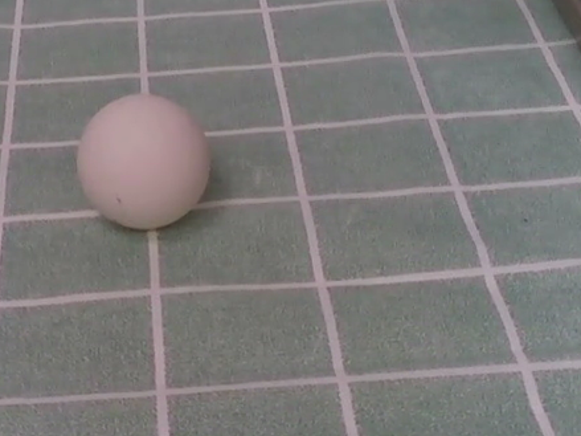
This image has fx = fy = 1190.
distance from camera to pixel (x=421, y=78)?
It's about 0.440m away.

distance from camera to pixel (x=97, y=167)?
It's about 0.350m away.

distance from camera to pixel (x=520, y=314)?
It's about 0.345m away.

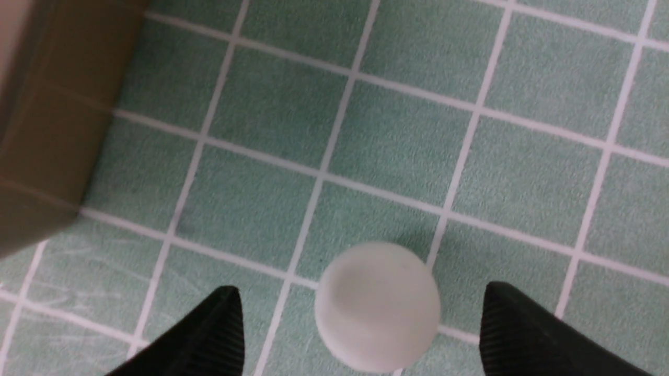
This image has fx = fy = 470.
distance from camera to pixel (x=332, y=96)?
It's about 0.177m away.

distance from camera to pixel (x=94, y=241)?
It's about 0.180m away.

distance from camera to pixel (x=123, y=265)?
It's about 0.179m away.

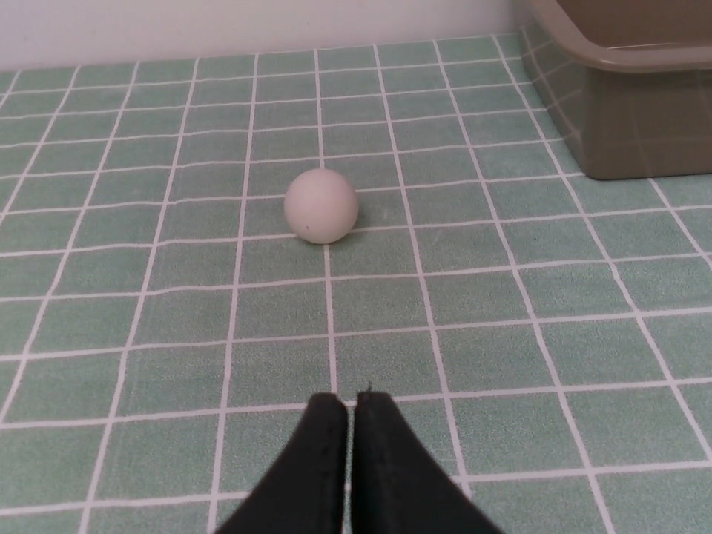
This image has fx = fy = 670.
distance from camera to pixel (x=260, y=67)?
It's about 0.535m away.

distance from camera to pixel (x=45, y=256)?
It's about 0.358m away.

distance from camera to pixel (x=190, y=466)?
It's about 0.263m away.

